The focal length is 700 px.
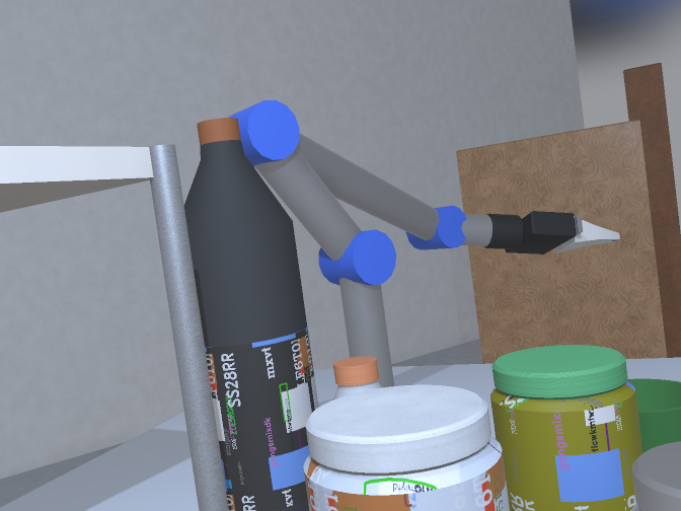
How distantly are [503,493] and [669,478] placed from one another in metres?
0.06

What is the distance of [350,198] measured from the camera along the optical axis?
776 mm

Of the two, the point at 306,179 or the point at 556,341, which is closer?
the point at 306,179

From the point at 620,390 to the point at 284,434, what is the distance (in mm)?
214

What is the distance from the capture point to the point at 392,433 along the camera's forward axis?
0.859ft

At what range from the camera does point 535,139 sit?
6.446 ft

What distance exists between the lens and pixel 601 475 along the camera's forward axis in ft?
1.26

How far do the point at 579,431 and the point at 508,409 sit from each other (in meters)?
0.04

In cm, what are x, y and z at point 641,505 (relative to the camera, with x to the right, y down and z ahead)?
(10.5, 8.7, 25.0)

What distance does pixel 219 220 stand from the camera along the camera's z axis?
46.5 cm

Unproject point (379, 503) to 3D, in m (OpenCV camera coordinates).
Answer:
(0.014, 0.091, 0.257)

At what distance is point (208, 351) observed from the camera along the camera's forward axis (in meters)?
0.47

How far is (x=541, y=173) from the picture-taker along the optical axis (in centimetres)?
196.8

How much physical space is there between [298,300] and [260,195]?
0.08 m

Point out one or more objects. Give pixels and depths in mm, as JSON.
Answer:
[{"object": "jar", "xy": [404, 452], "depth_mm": 257}, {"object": "bottle", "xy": [250, 324], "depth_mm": 466}]

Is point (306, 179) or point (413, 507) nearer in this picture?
point (413, 507)

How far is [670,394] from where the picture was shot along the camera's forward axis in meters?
0.49
